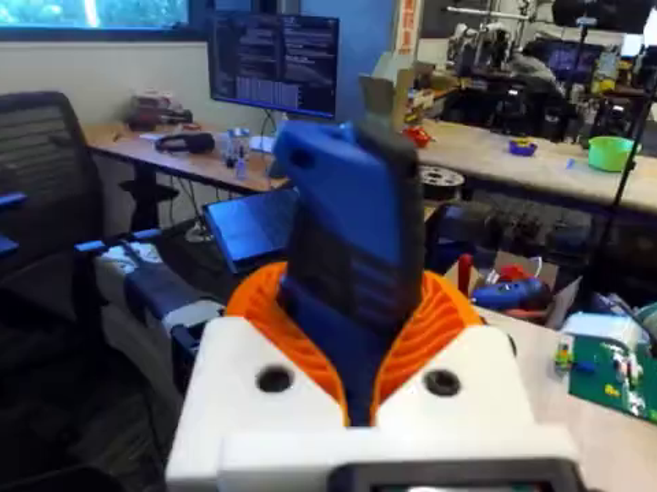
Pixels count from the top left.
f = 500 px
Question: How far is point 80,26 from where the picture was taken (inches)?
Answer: Close to 87.4 in.

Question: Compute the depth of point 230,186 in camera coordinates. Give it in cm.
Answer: It's 168.8 cm away.

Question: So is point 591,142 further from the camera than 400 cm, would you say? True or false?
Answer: False

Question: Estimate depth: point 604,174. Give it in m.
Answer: Roughly 2.174 m from the viewpoint.

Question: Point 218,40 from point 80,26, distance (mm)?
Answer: My estimate is 705 mm.

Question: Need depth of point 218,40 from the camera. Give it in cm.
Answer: About 200.1 cm from the camera.

